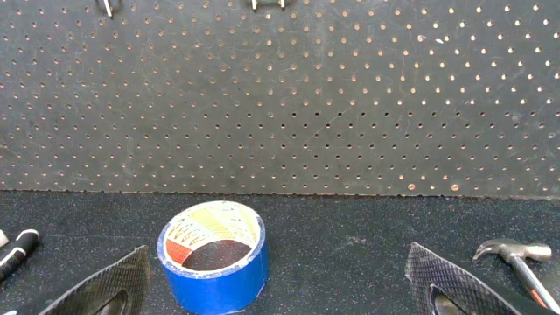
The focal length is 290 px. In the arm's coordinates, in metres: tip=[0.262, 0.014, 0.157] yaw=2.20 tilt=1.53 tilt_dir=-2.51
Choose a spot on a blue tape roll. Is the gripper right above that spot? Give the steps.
Blue tape roll: at (219, 291)
Going straight down, the gripper lands: below the picture
Error right in the picture ≈ -0.051 m
Error up in the picture ≈ 0.066 m
Picture right, in the arm's axes = (cos(yaw), sin(yaw)) = (cos(2.20), sin(2.20)) = (-0.589, 0.808)
Picture up, in the arm's axes = (-sin(yaw), cos(yaw)) = (-0.808, -0.589)
Move = error right · picture right + error up · picture up = -0.051 · (-0.589, 0.808) + 0.066 · (-0.808, -0.589) = (-0.023, -0.080) m
Target = tip + move = (0.262, 0.014) + (-0.023, -0.080) = (0.239, -0.066) m
Length of the move = √((-0.023)² + (-0.080)²) = 0.083 m
Lined up (within 0.02 m)? 0.083 ≥ 0.02, so no
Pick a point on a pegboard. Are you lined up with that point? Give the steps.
Pegboard: at (325, 96)
Going straight down, the gripper lands: below the picture
Error right in the picture ≈ 0.047 m
Error up in the picture ≈ 0.241 m
Picture right, in the arm's axes = (cos(yaw), sin(yaw)) = (cos(2.20), sin(2.20)) = (-0.589, 0.808)
Picture up, in the arm's axes = (-sin(yaw), cos(yaw)) = (-0.808, -0.589)
Move = error right · picture right + error up · picture up = 0.047 · (-0.589, 0.808) + 0.241 · (-0.808, -0.589) = (-0.222, -0.104) m
Target = tip + move = (0.262, 0.014) + (-0.222, -0.104) = (0.040, -0.090) m
Length of the move = √((-0.222)² + (-0.104)²) = 0.245 m
Lined up (within 0.02 m)? 0.245 ≥ 0.02, so no
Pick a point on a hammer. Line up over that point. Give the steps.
Hammer: at (512, 249)
Going straight down, the gripper lands: below the picture
Error right in the picture ≈ 0.207 m
Error up in the picture ≈ 0.116 m
Picture right, in the arm's axes = (cos(yaw), sin(yaw)) = (cos(2.20), sin(2.20)) = (-0.589, 0.808)
Picture up, in the arm's axes = (-sin(yaw), cos(yaw)) = (-0.808, -0.589)
Move = error right · picture right + error up · picture up = 0.207 · (-0.589, 0.808) + 0.116 · (-0.808, -0.589) = (-0.216, 0.099) m
Target = tip + move = (0.262, 0.014) + (-0.216, 0.099) = (0.046, 0.113) m
Length of the move = √((-0.216)² + 0.099²) = 0.238 m
Already lined up (within 0.02 m)? 0.238 ≥ 0.02, so no
